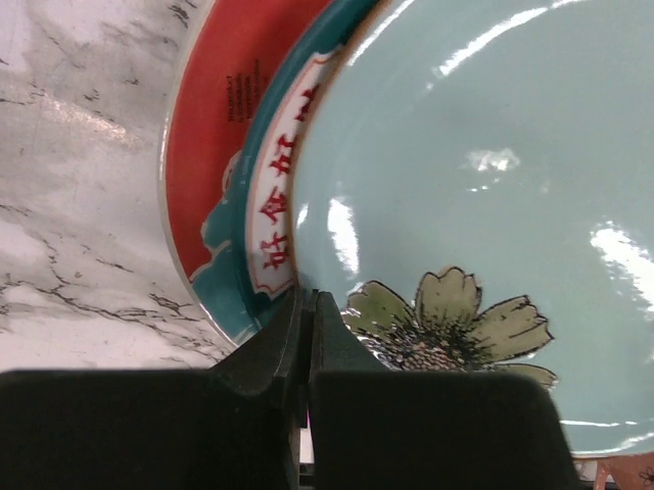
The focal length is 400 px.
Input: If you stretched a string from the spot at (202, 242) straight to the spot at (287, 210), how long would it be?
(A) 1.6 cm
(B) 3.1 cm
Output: B
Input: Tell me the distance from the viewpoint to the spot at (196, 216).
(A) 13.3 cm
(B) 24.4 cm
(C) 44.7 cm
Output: A
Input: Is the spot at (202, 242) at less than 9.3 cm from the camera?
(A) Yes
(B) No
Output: B
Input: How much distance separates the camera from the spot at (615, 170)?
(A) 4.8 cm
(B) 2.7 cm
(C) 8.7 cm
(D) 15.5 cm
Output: D
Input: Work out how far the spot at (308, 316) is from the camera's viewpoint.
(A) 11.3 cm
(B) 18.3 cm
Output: A
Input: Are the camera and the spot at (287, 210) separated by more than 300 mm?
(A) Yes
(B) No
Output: B
